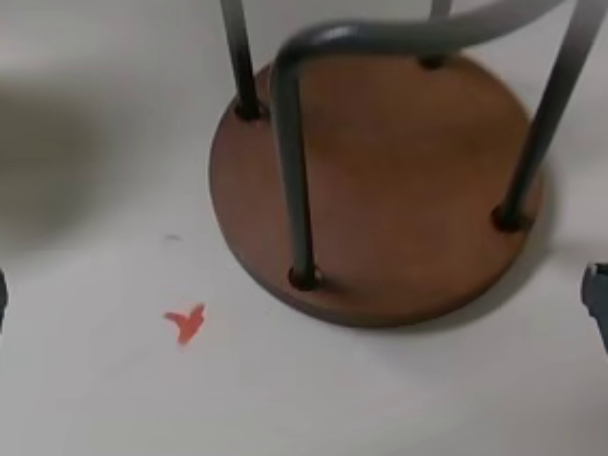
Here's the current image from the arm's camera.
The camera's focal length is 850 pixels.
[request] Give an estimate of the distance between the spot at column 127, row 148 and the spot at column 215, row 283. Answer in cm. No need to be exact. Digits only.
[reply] 6
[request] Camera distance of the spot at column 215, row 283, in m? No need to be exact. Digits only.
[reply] 0.26
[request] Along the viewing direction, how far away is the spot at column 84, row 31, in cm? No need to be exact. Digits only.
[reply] 30
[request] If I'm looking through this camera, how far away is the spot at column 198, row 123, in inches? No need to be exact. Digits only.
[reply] 11
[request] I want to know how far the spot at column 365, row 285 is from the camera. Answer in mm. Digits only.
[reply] 253
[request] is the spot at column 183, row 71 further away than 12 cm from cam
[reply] Yes
